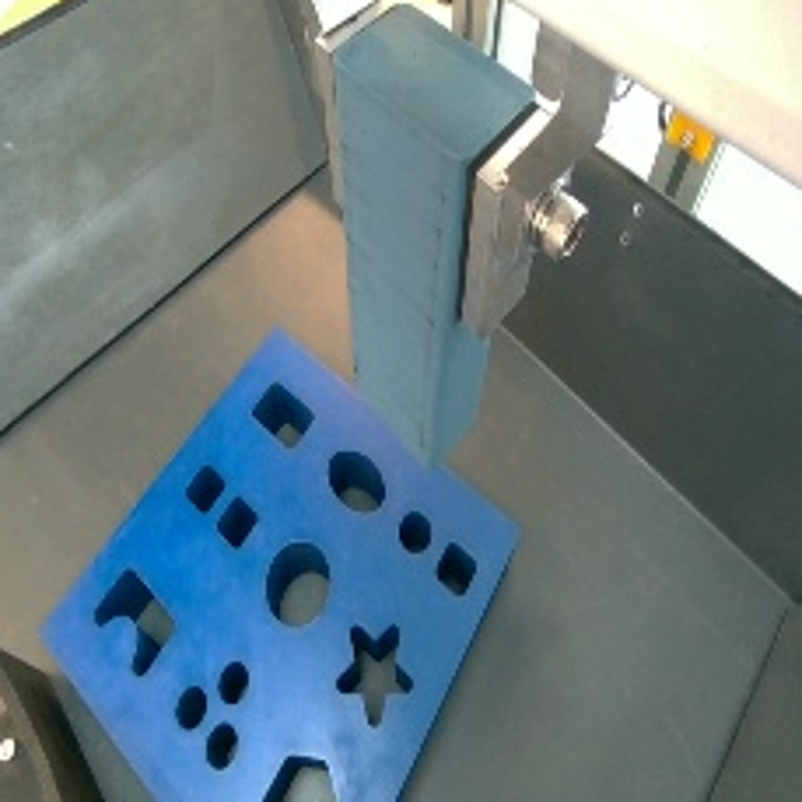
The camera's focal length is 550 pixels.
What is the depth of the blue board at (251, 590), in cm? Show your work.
Actual size ≈ 22.7 cm
Edge pixels: (141, 504), (428, 729)
Size in the image = sqrt((428 - 141)^2 + (729 - 504)^2) = 365 px
Depth = focal length * actual size / size in the image = 550 * 22.7 / 365 = 34.2 cm
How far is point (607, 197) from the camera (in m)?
0.40
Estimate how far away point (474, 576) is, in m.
0.36
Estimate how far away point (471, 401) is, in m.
0.18
